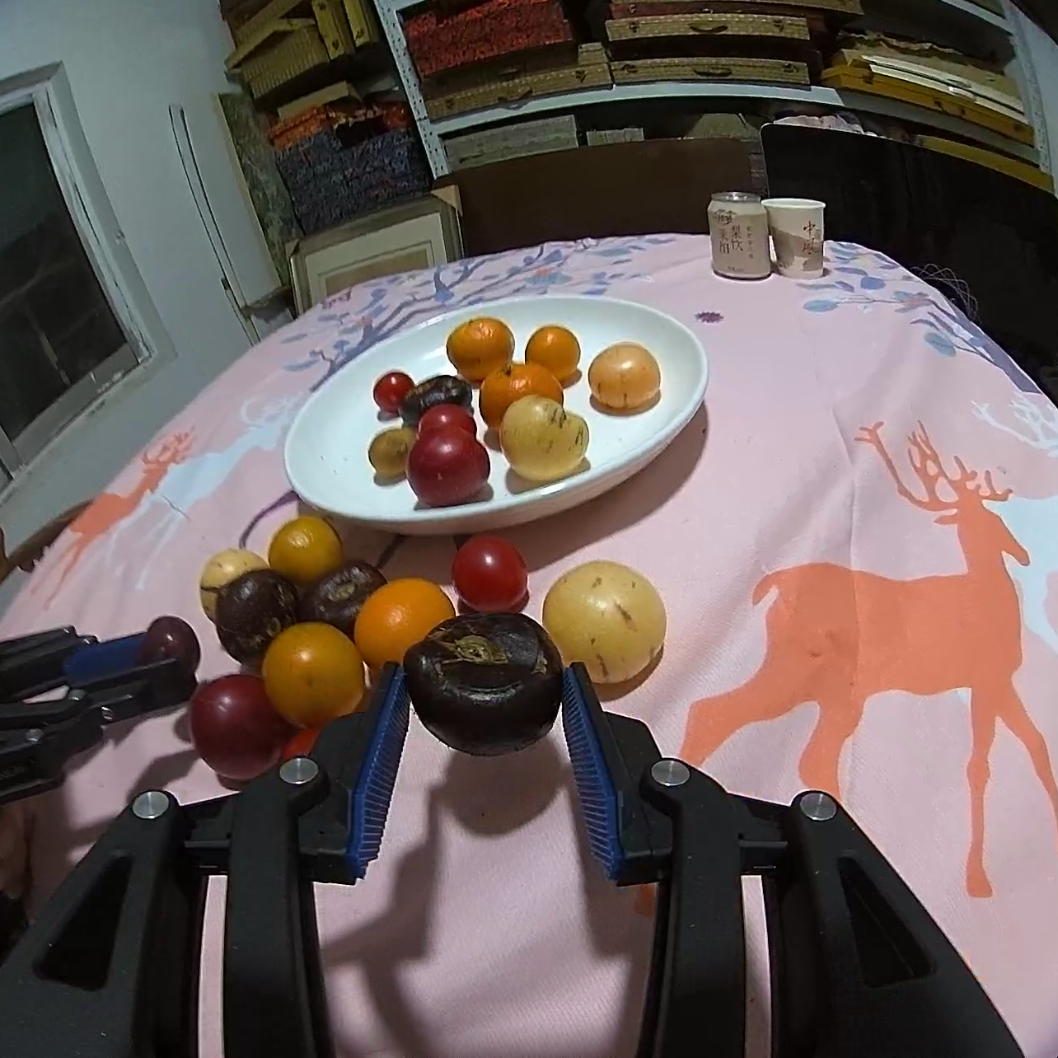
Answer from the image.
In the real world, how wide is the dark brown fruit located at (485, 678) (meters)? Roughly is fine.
0.04 m
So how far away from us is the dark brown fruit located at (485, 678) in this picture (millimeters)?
112 mm
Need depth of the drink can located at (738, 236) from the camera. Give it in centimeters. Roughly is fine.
39 cm
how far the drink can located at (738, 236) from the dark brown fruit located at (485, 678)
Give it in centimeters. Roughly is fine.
51 cm
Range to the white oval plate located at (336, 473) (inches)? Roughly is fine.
12 in
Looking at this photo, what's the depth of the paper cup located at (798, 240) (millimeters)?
375 mm
